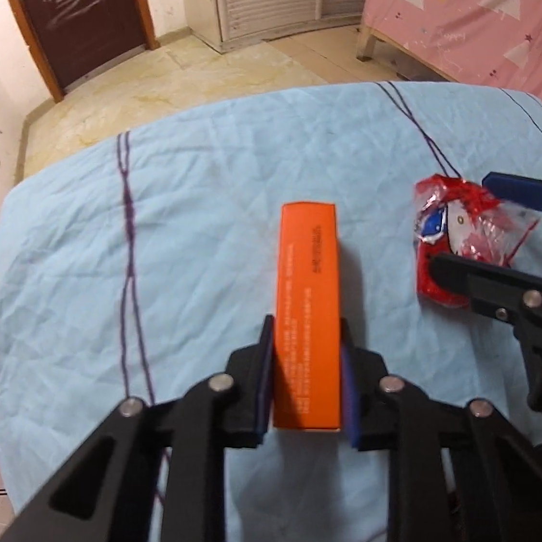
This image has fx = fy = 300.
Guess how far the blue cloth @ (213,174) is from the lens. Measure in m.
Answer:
I'd say 0.161 meters.
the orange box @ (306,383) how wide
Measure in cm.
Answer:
About 2.3 centimeters.
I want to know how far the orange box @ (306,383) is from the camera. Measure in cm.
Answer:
Looks like 9.5 centimeters.
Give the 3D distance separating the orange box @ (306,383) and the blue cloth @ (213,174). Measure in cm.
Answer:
Roughly 12.4 centimeters in a straight line.
